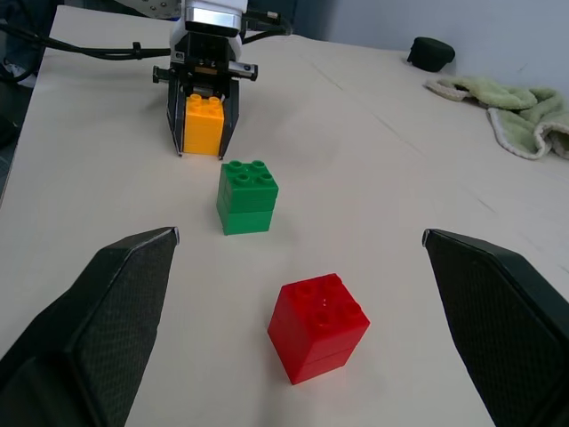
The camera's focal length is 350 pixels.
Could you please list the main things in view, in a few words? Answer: Toy bricks, robot grippers, a cloth, a black object
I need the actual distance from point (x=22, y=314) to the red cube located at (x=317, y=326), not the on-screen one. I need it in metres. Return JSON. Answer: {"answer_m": 0.137}
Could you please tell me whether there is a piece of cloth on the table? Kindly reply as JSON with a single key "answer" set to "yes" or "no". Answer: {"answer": "yes"}
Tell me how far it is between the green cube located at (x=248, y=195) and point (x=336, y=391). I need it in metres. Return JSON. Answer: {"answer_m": 0.118}
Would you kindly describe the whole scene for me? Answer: Red and green toy brick blocks stand on a pale tabletop, between the two dark gripper fingers at the sides of the view. Another robotic gripper at the upper left is around an orange block. A crumpled greenish cloth and a small black object lie toward the upper right.
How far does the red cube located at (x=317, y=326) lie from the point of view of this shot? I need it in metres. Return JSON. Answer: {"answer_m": 0.146}
